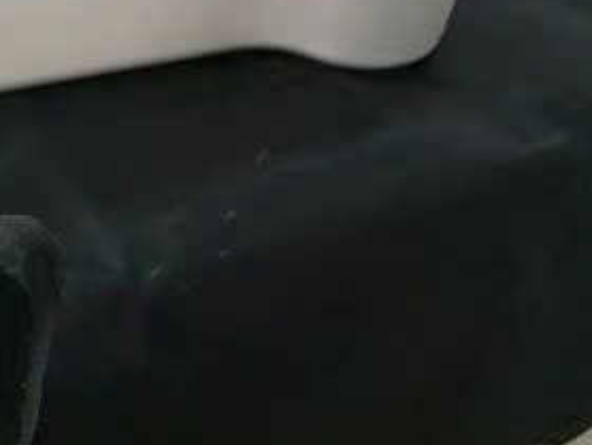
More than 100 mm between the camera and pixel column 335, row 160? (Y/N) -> Y
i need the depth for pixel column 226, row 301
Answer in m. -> 0.191 m
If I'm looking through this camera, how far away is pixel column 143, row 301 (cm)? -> 18.1 cm
